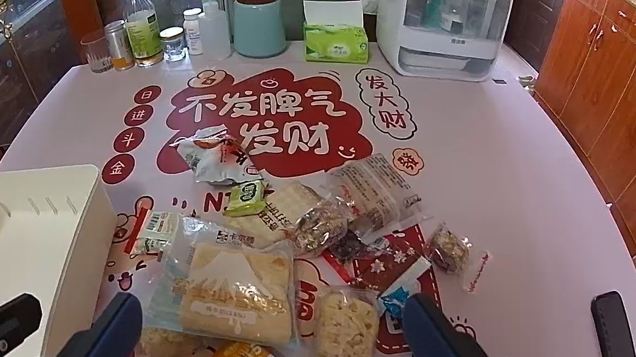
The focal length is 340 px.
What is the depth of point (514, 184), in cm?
43.6
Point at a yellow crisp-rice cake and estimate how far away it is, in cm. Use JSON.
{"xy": [345, 334], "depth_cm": 29.4}
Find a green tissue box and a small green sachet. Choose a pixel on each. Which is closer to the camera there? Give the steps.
Green tissue box: pixel (335, 41), depth ≈ 61.8 cm
Small green sachet: pixel (246, 195), depth ≈ 40.3 cm
Compare the depths: 40.3 < 61.8
Answer: small green sachet
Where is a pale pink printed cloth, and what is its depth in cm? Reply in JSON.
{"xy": [466, 127], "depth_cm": 52.1}
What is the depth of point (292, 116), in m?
0.545
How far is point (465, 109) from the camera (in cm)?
55.5
